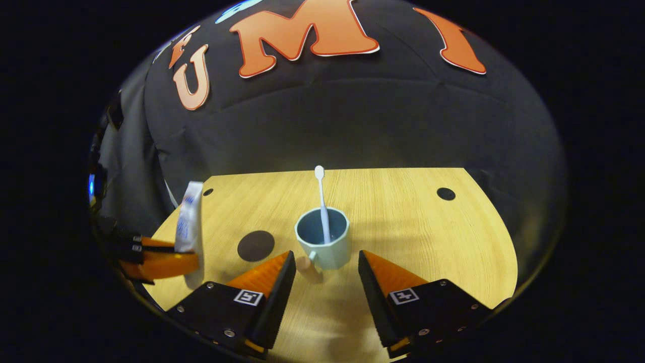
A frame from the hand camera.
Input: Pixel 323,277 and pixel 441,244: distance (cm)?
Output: 21.3 cm
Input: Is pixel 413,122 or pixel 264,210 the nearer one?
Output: pixel 413,122
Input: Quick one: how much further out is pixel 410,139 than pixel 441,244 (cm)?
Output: 13.8 cm
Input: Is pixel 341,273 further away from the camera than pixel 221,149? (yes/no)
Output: no
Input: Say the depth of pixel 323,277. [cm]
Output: 21.4 cm
